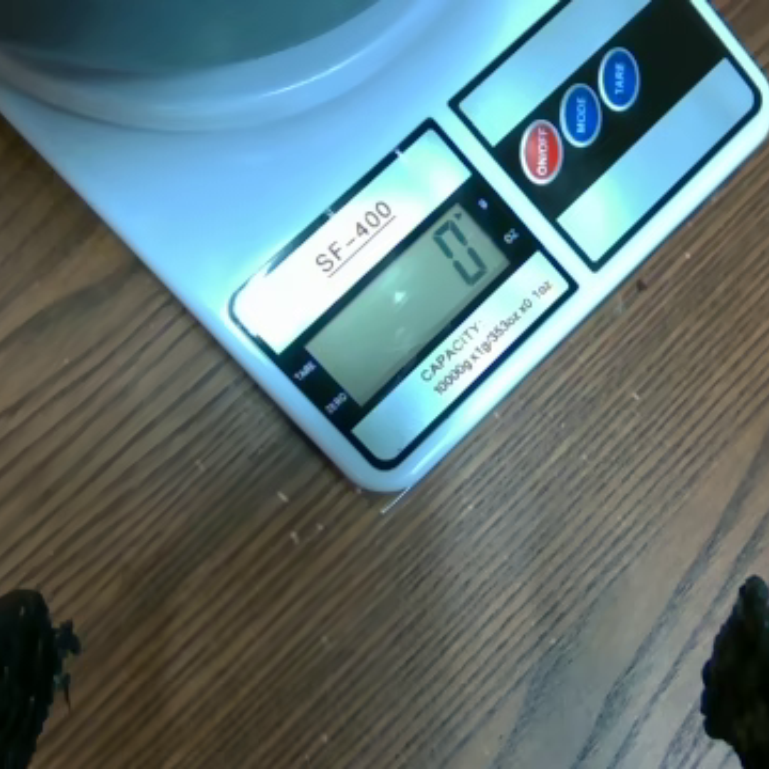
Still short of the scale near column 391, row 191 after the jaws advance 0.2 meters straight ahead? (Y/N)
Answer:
N
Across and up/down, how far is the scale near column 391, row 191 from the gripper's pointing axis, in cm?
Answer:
left: 0.1 centimeters; up: 4.1 centimeters
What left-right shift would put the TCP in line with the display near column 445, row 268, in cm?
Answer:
right: 1.2 centimeters
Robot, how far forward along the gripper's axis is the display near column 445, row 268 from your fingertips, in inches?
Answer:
3.6 inches
